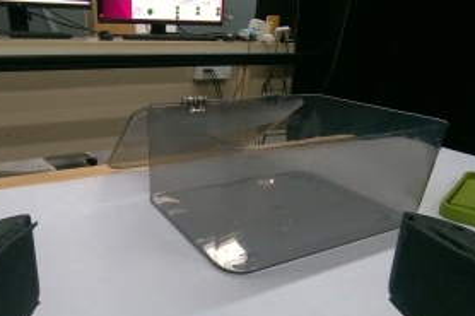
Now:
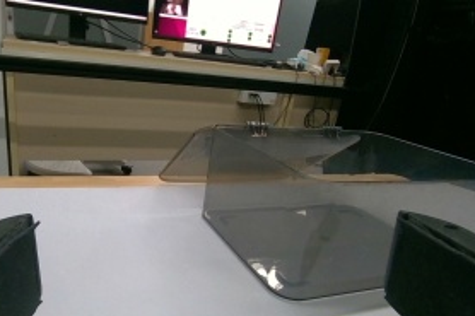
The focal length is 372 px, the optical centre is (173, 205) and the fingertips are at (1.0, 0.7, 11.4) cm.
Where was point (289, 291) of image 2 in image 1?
[238, 265]
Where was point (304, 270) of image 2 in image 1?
[249, 243]
